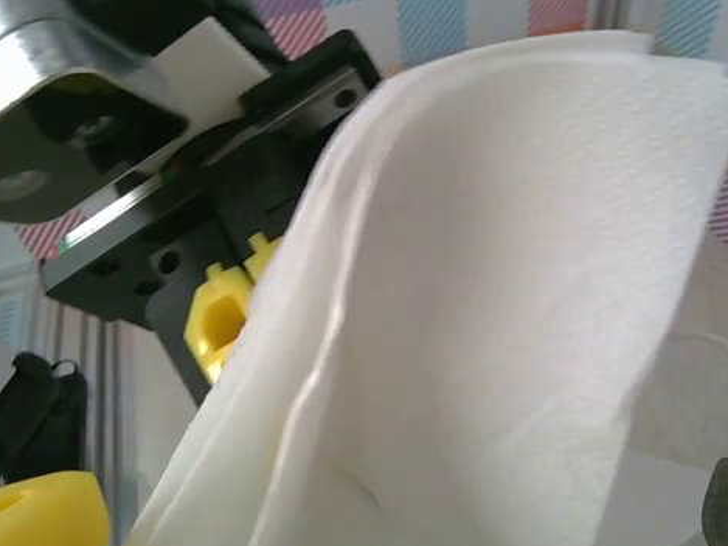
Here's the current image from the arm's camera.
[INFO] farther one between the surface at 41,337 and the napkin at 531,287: The surface at 41,337
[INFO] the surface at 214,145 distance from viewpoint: 161 millimeters
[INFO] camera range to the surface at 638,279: 98 millimeters
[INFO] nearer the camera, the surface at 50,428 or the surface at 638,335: The surface at 638,335
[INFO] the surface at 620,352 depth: 99 millimeters
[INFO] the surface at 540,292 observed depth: 100 millimeters
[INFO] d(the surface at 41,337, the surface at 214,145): 672 millimeters
